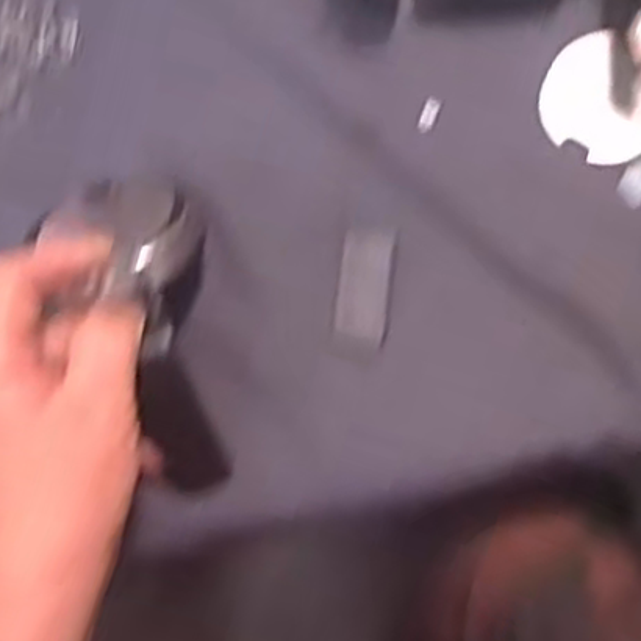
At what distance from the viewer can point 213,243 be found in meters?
0.448

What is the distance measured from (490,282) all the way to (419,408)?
0.197 feet

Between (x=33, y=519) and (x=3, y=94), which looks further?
(x=3, y=94)

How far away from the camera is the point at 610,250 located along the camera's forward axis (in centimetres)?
43.4

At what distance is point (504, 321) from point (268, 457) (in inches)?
4.29

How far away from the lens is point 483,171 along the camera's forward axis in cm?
45.6

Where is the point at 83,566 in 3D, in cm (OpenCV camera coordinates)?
(-7.7, 8.0, 35.4)

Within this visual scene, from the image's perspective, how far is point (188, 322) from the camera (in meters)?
0.436

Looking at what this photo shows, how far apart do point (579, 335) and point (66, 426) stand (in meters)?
0.200

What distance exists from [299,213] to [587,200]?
0.123 metres

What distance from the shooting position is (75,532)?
1.157ft

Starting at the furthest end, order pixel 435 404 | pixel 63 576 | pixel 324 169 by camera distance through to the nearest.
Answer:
pixel 324 169 > pixel 435 404 > pixel 63 576

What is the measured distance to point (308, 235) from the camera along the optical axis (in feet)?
1.478

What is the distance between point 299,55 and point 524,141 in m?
0.111

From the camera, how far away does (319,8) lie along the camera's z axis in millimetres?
492

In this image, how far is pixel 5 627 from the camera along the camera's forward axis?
1.142ft

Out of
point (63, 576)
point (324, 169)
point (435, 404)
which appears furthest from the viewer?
point (324, 169)

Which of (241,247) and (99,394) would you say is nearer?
(99,394)

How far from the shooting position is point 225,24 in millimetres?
490

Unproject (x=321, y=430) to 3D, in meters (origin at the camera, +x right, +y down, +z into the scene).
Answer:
(0.000, 0.044, 0.424)

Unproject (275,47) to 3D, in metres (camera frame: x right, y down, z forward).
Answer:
(-0.020, -0.126, 0.486)

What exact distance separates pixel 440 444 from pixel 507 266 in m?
0.079
